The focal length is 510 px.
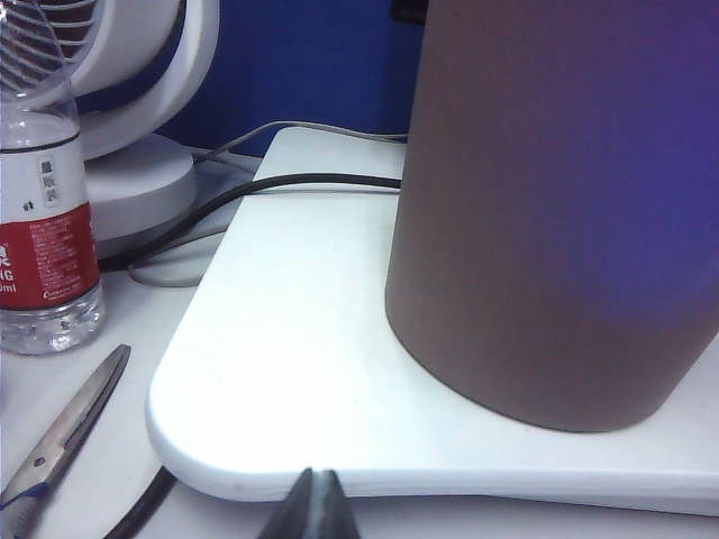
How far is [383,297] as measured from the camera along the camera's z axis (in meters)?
0.31

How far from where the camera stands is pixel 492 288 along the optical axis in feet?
0.70

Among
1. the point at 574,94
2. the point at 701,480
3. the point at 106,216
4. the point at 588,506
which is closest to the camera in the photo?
the point at 574,94

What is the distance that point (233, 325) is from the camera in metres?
0.27

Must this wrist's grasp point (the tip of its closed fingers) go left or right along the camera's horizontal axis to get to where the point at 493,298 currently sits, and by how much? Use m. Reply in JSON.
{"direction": "right", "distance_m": 0.062}

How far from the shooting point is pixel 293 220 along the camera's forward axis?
0.38m

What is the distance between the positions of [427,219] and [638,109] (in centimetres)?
9.4

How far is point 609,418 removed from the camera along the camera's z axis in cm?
24.0

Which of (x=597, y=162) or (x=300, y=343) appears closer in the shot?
(x=597, y=162)

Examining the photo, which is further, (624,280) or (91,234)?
(91,234)

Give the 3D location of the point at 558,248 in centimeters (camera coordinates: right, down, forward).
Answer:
(7.1, -0.8, 19.2)

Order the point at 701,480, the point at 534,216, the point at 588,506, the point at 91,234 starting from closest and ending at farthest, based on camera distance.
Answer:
the point at 534,216, the point at 701,480, the point at 588,506, the point at 91,234

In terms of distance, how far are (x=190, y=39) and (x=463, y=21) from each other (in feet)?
0.87

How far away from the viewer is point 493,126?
18.6cm

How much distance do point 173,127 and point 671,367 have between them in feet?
1.87

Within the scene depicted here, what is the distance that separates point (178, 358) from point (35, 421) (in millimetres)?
95

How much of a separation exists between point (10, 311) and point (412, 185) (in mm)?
237

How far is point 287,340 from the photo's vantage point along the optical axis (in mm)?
265

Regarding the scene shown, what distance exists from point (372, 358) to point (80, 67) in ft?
0.85

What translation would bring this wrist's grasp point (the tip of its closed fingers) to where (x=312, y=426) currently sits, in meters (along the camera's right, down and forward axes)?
(-0.015, 0.030, 0.127)

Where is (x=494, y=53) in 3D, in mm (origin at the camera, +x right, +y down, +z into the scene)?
(43, -75, 176)

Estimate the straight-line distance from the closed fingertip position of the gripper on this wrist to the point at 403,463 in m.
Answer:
0.13

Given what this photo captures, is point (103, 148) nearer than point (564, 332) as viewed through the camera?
No

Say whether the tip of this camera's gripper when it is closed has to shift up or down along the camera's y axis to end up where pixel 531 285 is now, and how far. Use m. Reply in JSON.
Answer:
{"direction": "up", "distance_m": 0.032}

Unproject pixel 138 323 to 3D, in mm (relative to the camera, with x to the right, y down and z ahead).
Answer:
(-155, 36, 345)

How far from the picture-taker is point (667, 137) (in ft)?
0.53

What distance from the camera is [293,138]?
0.54 meters
